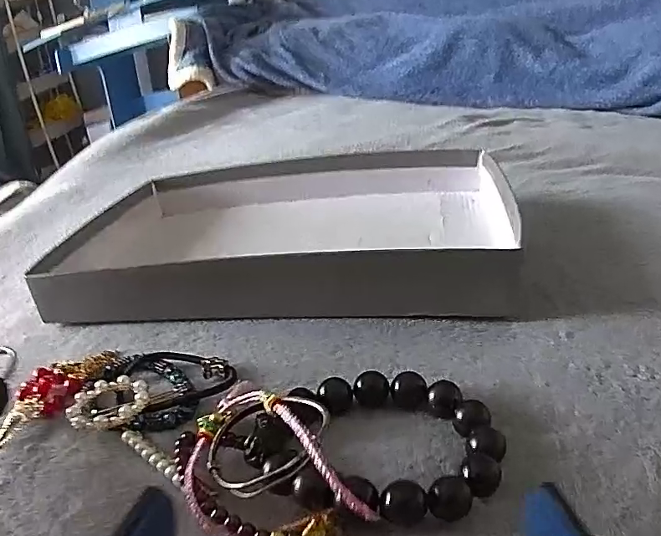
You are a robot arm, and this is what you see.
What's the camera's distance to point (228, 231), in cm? 39.6 centimeters.
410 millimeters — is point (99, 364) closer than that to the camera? Yes.
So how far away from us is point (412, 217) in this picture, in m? 0.367 meters.
